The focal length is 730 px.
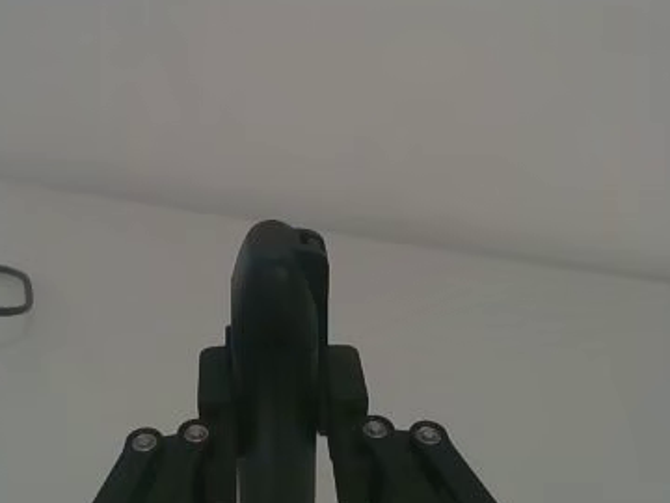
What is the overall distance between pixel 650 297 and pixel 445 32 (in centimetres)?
25.0

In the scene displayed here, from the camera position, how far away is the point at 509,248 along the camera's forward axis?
634 millimetres

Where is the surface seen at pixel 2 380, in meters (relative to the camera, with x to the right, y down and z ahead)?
(-0.197, 0.077, 0.418)

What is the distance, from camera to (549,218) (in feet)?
2.02

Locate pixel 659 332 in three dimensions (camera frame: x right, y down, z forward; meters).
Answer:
(0.222, 0.055, 0.534)

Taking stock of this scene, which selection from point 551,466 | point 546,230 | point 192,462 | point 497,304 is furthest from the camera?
point 546,230

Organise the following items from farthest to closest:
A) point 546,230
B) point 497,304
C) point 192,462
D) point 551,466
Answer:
point 546,230, point 497,304, point 551,466, point 192,462

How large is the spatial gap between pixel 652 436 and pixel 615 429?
0.067 ft

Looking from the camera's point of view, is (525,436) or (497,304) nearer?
(525,436)

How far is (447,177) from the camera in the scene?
2.016 ft

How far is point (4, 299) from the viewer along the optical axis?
490 millimetres

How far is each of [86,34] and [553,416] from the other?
0.48 m

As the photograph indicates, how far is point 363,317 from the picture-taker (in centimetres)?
50.9

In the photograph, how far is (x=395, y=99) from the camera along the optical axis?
591 mm

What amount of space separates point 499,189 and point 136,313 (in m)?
0.31

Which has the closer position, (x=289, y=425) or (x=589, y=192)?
(x=289, y=425)

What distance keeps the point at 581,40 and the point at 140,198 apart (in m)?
0.39

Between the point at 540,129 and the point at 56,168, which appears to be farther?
the point at 56,168

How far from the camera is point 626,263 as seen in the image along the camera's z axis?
2.037ft

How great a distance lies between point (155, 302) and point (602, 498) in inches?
11.69

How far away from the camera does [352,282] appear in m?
0.55

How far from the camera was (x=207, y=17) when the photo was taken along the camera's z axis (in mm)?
586

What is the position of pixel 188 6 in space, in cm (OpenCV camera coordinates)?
(-12.0, -20.2, 58.4)
